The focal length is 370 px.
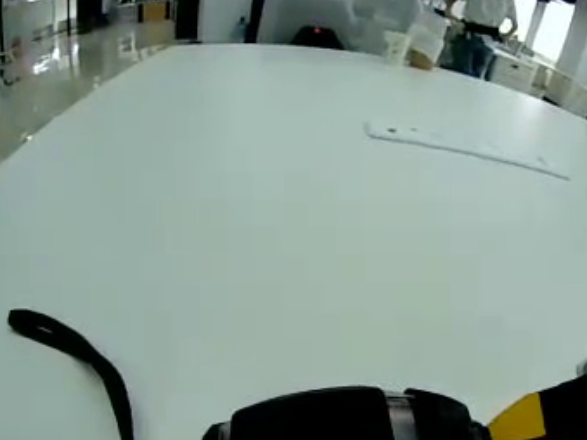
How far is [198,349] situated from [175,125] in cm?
30.9

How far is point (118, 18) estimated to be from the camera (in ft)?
14.38

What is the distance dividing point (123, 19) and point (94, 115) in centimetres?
536.6

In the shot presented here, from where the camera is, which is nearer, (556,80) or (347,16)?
(347,16)

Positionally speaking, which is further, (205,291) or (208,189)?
(208,189)

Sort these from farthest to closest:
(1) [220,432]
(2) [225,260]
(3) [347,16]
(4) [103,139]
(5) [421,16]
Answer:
(3) [347,16] → (5) [421,16] → (4) [103,139] → (2) [225,260] → (1) [220,432]

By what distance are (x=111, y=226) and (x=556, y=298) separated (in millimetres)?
340

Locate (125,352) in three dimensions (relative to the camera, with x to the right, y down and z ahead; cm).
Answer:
(-9.2, 6.4, 17.1)

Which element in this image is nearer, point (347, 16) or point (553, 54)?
point (347, 16)

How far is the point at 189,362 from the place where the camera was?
0.17m

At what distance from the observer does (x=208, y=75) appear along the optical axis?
61.1 centimetres

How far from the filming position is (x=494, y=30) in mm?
2226

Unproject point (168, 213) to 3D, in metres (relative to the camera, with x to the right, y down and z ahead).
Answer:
(-0.095, -0.007, 0.269)

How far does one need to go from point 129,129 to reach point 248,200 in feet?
0.75

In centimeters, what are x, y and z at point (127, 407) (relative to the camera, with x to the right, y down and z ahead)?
(-7.7, 7.7, 13.5)

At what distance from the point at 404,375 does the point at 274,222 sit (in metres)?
0.14

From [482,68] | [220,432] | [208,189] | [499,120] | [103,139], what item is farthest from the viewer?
[482,68]

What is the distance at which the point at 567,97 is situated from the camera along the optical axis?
13.837 feet

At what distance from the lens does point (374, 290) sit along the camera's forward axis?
21.5cm

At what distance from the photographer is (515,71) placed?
2.75 m

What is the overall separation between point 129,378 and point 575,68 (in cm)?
629.5

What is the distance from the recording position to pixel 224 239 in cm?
24.6

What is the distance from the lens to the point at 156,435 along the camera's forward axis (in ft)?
0.45
